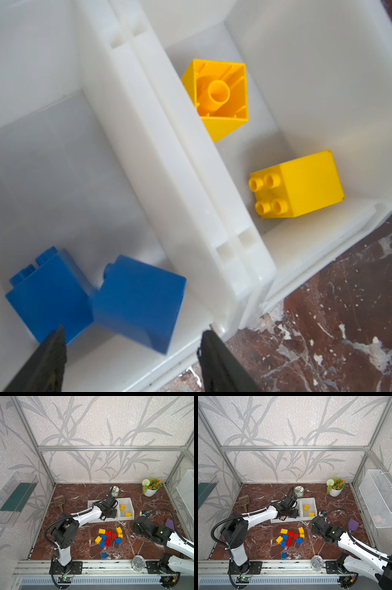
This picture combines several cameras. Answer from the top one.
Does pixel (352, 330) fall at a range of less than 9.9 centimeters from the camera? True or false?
False
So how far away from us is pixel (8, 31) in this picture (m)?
About 0.087 meters
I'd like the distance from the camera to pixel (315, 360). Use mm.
About 211 millimeters
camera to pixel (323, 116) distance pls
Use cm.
About 18.4 centimeters
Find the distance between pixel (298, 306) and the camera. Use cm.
About 21.0 centimeters
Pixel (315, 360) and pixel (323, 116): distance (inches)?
About 6.3 inches
